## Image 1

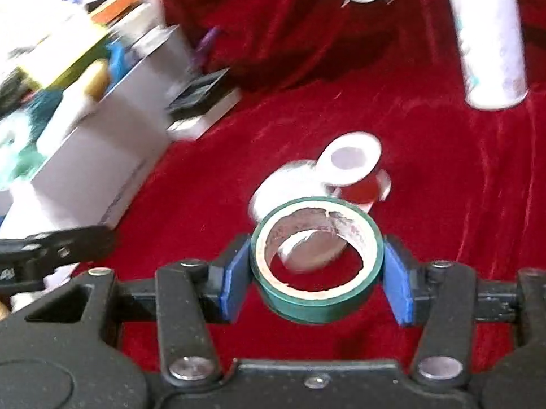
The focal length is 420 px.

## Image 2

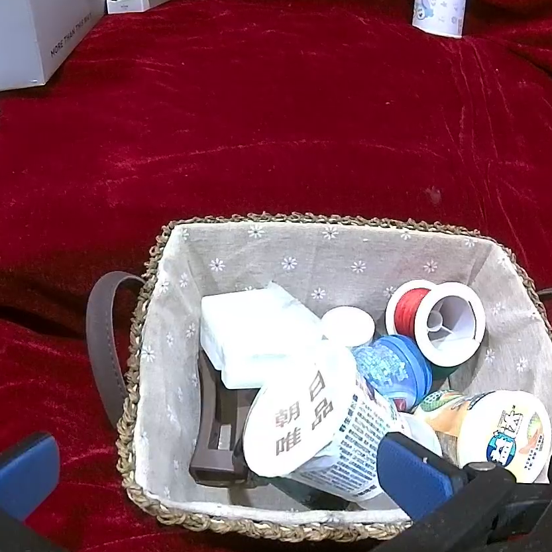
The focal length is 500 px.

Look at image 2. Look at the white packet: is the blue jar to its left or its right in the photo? right
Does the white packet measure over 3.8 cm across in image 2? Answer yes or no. yes
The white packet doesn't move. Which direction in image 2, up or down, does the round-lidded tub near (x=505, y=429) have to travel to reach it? up
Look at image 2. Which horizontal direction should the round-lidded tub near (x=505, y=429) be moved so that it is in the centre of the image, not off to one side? left
